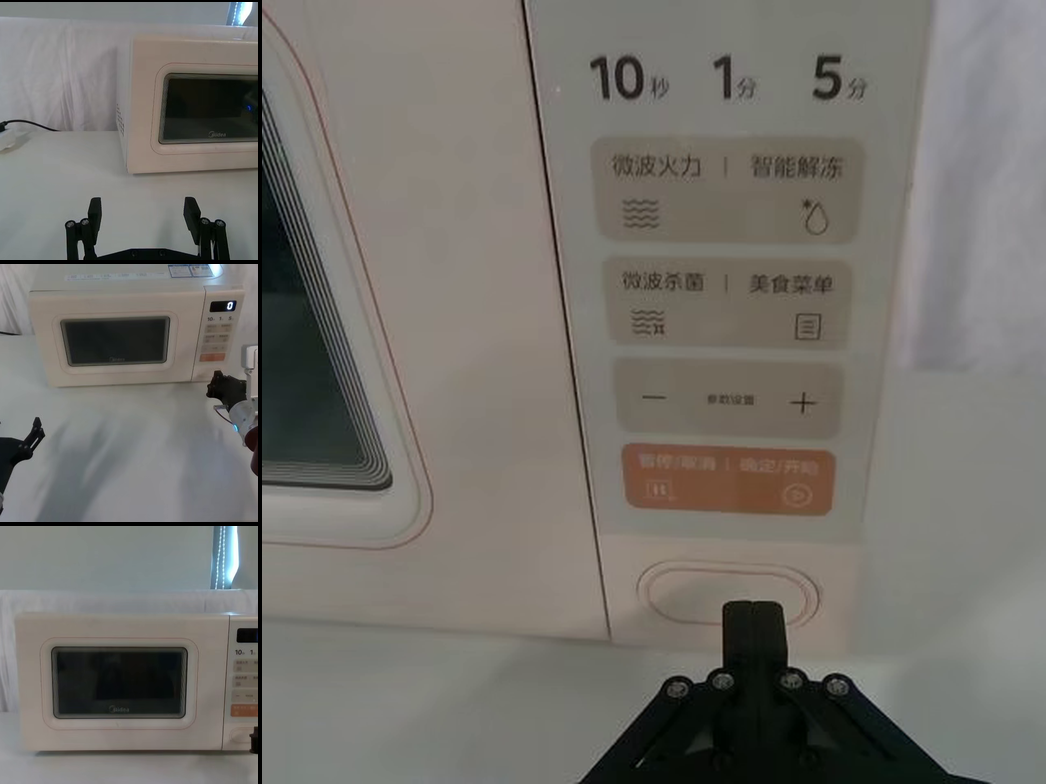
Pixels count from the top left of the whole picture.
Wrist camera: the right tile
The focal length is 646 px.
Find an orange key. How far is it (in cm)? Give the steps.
Position in the image: (729, 477)
Endpoints: (624, 476), (835, 484)
Apparent span = √((835 − 624)² + (484 − 476)²) = 211 px
Physical span ≈ 5.8 cm
Depth = focal length × physical span / apparent span = 646 × 5.8 / 211 = 17.8 cm
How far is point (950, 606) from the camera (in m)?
0.25
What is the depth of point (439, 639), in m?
0.24
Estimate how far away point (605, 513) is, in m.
0.19
